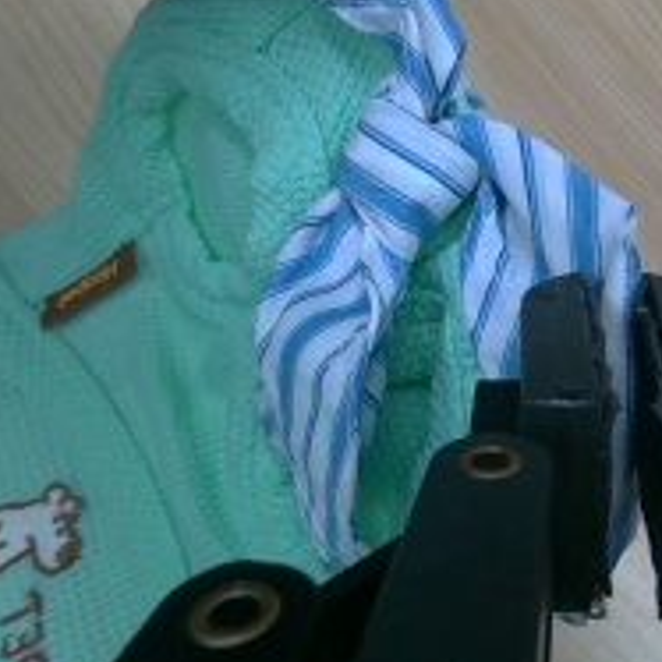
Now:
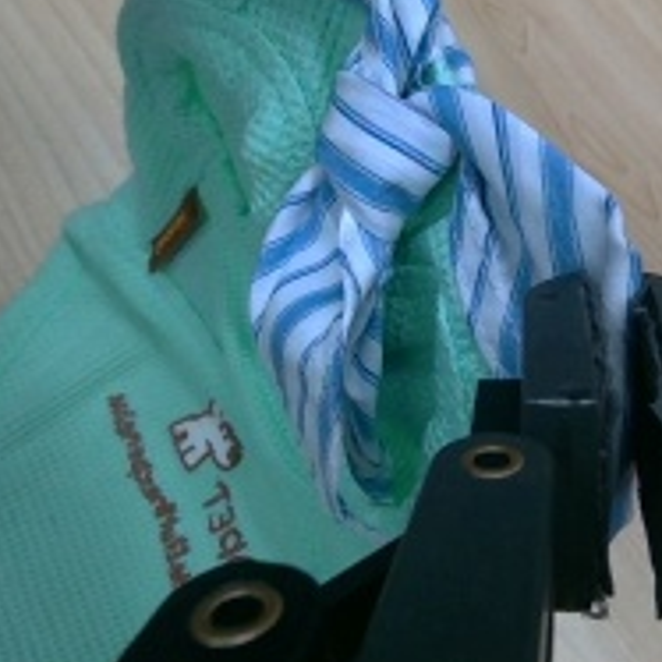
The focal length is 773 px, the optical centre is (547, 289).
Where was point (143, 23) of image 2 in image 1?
moved
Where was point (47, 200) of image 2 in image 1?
hidden
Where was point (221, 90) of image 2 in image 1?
moved
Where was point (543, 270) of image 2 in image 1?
moved
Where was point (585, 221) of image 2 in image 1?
moved
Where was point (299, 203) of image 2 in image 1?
moved
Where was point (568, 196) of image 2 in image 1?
moved
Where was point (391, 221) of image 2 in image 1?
moved
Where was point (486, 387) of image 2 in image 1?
on the gripper
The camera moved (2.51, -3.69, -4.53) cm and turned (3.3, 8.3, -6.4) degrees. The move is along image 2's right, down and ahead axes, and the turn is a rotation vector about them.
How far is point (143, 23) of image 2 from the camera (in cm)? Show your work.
Match in image 1: it moved, so can't triangulate
Estimated depth ≈ 13.2 cm
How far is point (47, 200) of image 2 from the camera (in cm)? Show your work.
Match in image 1: hidden, so can't triangulate
Estimated depth ≈ 26.7 cm
